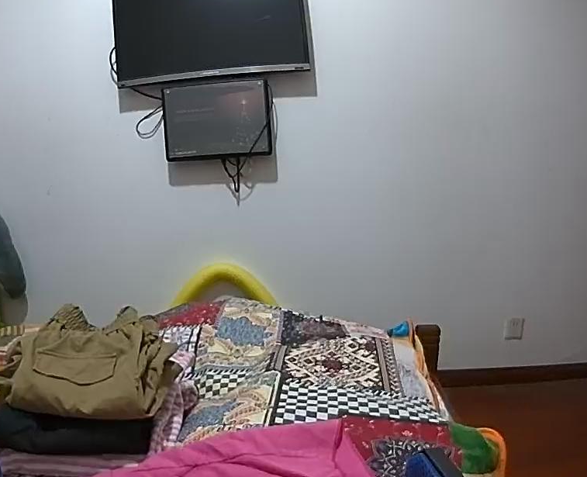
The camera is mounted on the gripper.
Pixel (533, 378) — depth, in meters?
1.95 m
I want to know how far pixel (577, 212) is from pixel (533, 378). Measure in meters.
0.77 m
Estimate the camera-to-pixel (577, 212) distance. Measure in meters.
1.85 m
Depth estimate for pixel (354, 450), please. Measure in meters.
0.53 m
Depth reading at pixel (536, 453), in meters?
1.41 m
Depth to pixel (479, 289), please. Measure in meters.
1.90 m
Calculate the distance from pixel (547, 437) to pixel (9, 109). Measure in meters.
2.52 m
